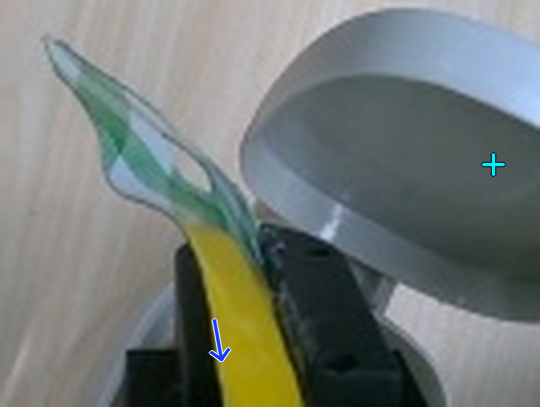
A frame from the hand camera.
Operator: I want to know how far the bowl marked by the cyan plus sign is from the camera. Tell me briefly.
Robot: Maybe 0.155 meters.
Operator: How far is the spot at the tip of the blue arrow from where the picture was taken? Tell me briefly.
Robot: The camera is 0.084 meters from the spot at the tip of the blue arrow.
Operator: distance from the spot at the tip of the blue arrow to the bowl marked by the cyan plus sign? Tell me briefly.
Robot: They're about 0.086 meters apart.
